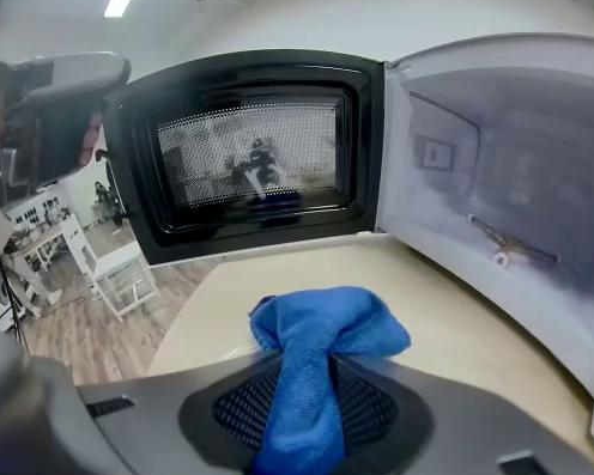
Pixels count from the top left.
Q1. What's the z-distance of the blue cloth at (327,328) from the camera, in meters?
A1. Around 0.094 m.

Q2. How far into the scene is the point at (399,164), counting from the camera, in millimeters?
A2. I'd say 221 mm.

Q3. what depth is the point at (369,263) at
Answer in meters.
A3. It's roughly 0.217 m from the lens.

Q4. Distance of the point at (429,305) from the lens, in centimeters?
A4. Depth: 14.3 cm.

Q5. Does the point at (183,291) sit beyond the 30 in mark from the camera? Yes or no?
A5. yes

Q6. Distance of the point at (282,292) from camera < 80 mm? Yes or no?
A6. no

